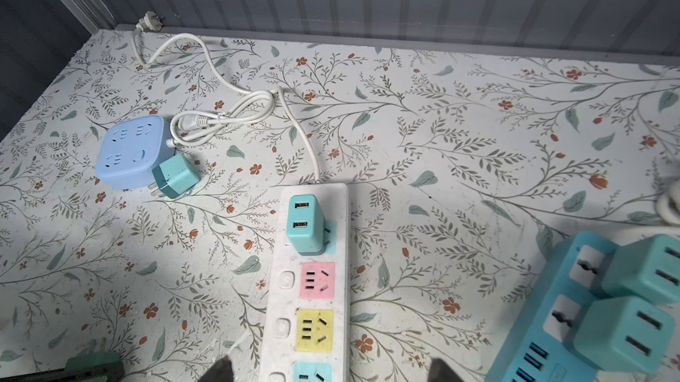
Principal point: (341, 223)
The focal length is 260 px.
Relative to the camera, where is the teal socket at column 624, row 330? Axes are x right, y down, z forward; units are centimeters.
(18.3, 6.3, 16.4)
how far is the white power strip from the camera along each axis (x right, y down, z forward)? give three numbers in centimeters.
(-2.2, 12.5, 22.4)
Give three numbers, x, y, z, in centimeters: the position of the teal plug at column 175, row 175 relative to the camera, with axes x right, y down, z forward.
(-19.7, -5.6, 33.8)
